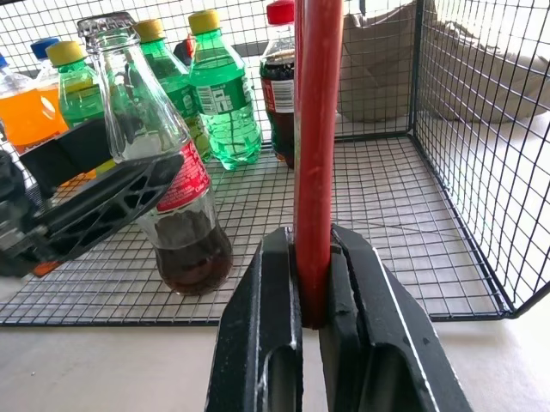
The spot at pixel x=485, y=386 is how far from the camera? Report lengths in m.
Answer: 0.169
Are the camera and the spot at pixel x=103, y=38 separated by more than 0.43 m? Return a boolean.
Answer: false
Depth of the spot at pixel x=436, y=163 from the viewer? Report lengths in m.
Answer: 0.323
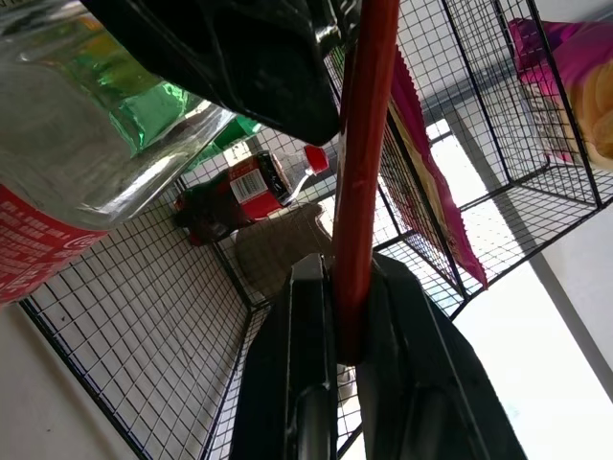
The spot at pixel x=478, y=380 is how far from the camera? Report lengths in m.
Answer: 0.060
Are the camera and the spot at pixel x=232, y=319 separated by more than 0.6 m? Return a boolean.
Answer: false
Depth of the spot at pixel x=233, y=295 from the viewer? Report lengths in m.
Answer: 0.408
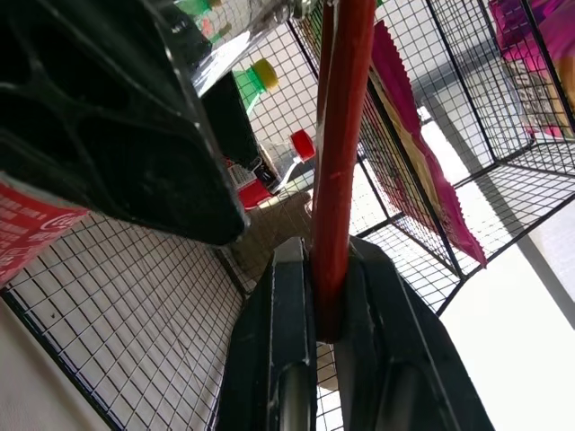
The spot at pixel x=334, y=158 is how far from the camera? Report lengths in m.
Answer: 0.066
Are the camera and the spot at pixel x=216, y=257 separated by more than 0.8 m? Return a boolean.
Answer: false
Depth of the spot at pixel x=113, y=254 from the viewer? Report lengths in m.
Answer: 0.235
